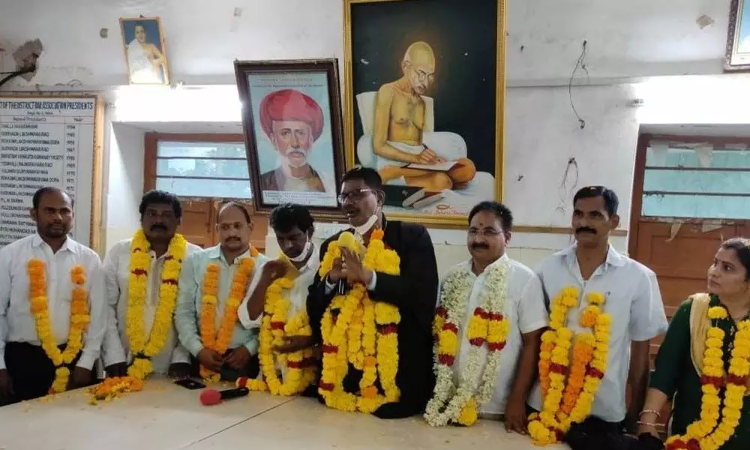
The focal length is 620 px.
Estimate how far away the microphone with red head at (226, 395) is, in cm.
286.9
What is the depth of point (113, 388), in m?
3.01
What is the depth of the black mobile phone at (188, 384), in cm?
314.5
